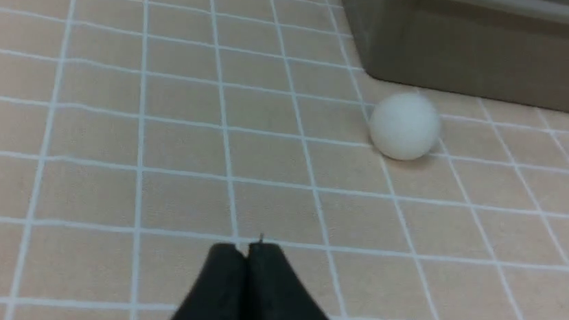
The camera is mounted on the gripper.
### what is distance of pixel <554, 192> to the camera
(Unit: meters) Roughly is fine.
0.41 meters

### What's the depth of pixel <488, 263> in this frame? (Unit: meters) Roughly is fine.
0.34 meters

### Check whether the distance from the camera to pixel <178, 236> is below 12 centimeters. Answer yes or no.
no

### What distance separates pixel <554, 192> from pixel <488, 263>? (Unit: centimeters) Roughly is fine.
9 centimeters

